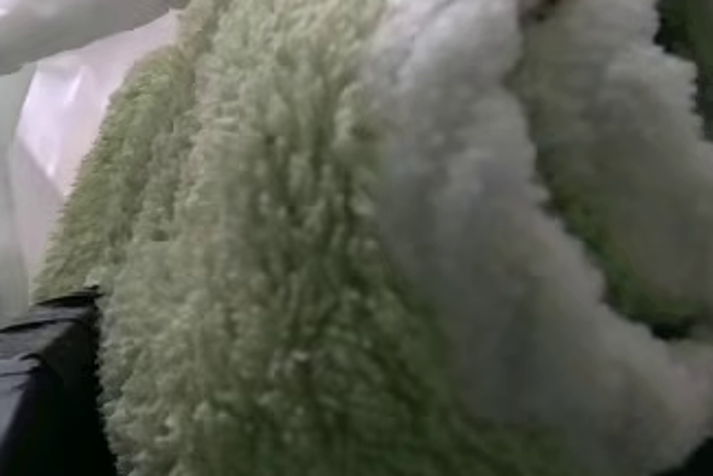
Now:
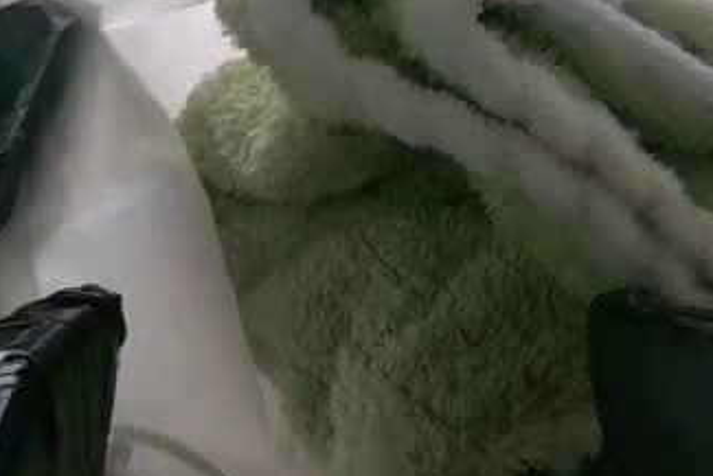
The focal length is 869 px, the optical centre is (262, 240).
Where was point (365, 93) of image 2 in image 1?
moved
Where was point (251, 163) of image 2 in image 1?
moved
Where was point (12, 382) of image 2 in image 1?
on the gripper
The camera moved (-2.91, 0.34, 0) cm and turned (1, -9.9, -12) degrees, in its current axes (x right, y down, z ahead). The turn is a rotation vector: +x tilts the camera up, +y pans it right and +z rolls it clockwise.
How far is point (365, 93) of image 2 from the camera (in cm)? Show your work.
Match in image 1: it moved, so can't triangulate
Depth ≈ 9.4 cm
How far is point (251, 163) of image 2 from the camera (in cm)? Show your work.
Match in image 1: it moved, so can't triangulate
Depth ≈ 10.9 cm
